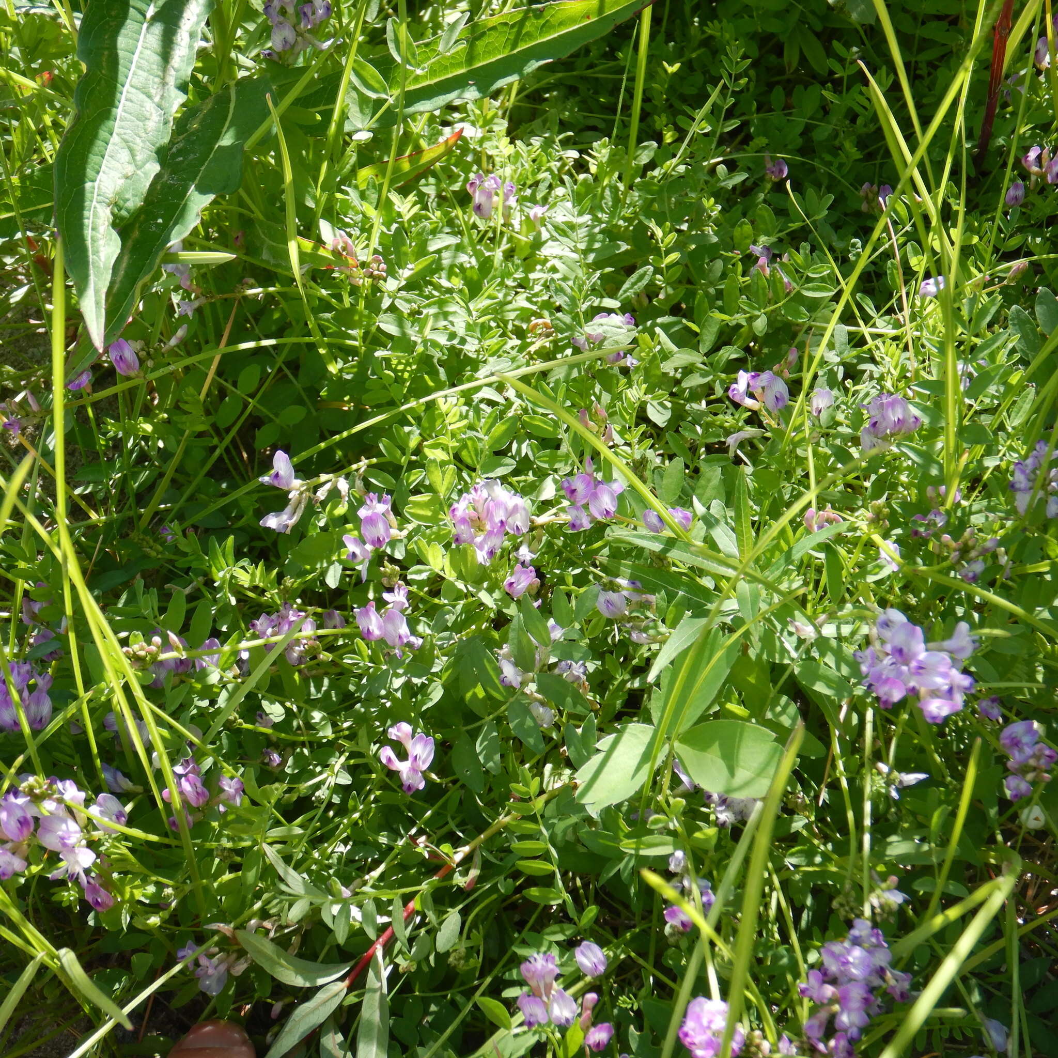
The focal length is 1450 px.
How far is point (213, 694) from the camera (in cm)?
31.8
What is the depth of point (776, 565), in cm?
29.8
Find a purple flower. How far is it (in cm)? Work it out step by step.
Position in the image: (414, 757)
Opposite edges: (403, 722), (415, 790)
Span in the image = √((415 − 403)² + (790 − 722)²) = 69 px
Real span ≈ 1.4 cm
Distance = focal length × real span / span in the image = 1450 × 1.4 / 69 = 29.4 cm
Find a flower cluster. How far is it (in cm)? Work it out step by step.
Position in the image: (916, 666)
Opposite edges: (870, 646), (971, 689)
Span in the image = √((971 − 870)² + (689 − 646)²) = 110 px
Real span ≈ 2.0 cm
Distance = focal length × real span / span in the image = 1450 × 2.0 / 110 = 26.4 cm
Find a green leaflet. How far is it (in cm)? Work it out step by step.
Position in the image: (184, 187)
Opposite edges: (104, 342), (254, 77)
Span in the image = √((254 − 104)² + (342 − 77)²) = 305 px
Real span ≈ 6.7 cm
Distance = focal length × real span / span in the image = 1450 × 6.7 / 305 = 31.9 cm
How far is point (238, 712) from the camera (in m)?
0.330
